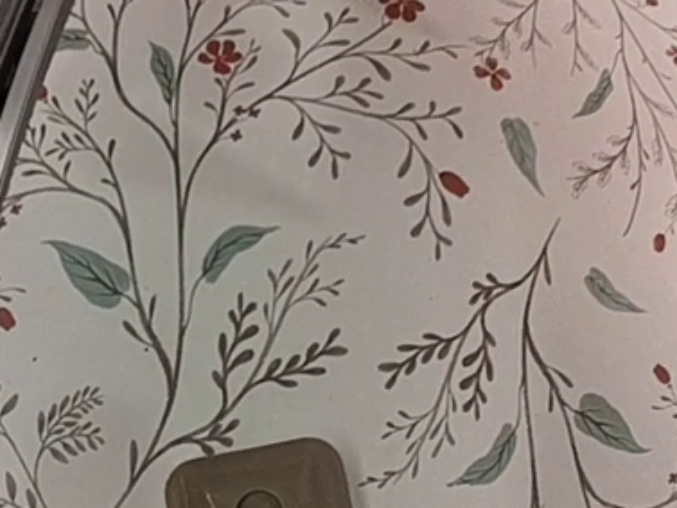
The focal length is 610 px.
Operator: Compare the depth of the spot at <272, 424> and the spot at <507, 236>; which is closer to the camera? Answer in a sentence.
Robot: Checking the spot at <272, 424> against the spot at <507, 236>, the one with less depth is the spot at <272, 424>.
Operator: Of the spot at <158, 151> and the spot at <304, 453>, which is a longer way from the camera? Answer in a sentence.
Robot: Of the spot at <158, 151> and the spot at <304, 453>, the more distant from the viewpoint is the spot at <158, 151>.
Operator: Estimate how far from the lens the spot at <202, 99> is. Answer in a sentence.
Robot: Along the camera's viewing axis, the spot at <202, 99> is 209 millimetres out.
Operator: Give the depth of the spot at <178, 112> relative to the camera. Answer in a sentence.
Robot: Along the camera's viewing axis, the spot at <178, 112> is 206 millimetres out.
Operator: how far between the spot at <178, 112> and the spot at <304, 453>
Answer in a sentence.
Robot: A straight line from the spot at <178, 112> to the spot at <304, 453> would be 124 millimetres long.
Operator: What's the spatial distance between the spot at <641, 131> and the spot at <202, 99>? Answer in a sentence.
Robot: The spot at <641, 131> and the spot at <202, 99> sit about 174 millimetres from each other.
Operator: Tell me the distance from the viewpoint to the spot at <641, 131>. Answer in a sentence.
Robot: Measured from the camera, the spot at <641, 131> is 230 millimetres away.
